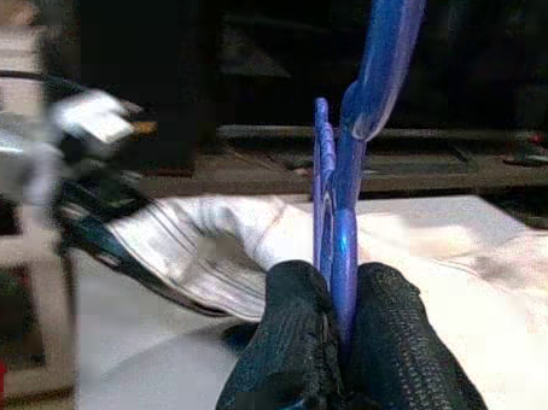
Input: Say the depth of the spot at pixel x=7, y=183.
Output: 0.362 m
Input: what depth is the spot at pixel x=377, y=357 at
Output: 0.067 m
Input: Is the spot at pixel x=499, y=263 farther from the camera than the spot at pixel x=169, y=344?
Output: yes
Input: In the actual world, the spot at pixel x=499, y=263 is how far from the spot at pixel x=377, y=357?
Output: 0.538 m
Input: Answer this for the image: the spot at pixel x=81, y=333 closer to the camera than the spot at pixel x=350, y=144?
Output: no
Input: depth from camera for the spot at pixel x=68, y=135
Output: 0.354 m
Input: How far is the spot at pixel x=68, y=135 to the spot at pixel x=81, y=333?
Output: 0.187 m
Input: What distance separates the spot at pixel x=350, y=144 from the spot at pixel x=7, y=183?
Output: 0.346 m
